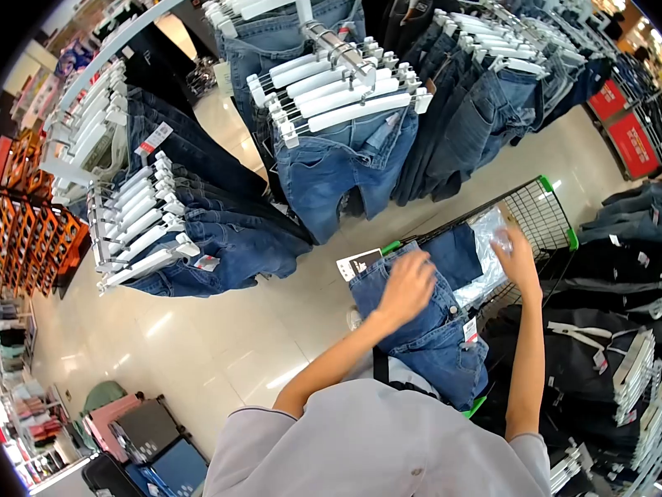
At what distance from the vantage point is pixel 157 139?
413 millimetres

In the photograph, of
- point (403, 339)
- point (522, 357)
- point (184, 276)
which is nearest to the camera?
point (522, 357)

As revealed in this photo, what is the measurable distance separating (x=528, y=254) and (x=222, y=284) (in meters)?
0.817

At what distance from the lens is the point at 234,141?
1.714 m

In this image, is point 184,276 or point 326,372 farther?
point 184,276

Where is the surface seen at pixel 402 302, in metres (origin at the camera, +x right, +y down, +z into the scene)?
(0.129, 0.098, 0.440)

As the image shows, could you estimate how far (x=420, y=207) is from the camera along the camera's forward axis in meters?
1.604

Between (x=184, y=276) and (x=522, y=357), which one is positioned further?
(x=184, y=276)

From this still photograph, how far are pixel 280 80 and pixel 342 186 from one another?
395mm

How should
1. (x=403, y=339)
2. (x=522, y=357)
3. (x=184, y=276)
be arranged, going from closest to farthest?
(x=522, y=357), (x=403, y=339), (x=184, y=276)

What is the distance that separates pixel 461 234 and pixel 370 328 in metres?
0.771

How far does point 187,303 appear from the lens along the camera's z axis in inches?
68.20

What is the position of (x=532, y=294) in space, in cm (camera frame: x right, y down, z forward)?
(37.0, 7.9, 35.2)

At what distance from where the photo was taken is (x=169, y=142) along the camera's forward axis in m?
0.469

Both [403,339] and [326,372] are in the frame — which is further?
[403,339]

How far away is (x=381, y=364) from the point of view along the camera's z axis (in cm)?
47.7

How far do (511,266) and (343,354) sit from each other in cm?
36.0

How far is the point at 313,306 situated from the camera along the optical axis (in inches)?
59.42

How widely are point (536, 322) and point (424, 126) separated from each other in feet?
2.476

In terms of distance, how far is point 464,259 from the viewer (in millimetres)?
990

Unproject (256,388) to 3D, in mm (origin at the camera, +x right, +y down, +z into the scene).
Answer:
(-523, 938, 1479)

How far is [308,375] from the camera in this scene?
16.31 inches

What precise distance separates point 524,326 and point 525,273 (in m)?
0.102
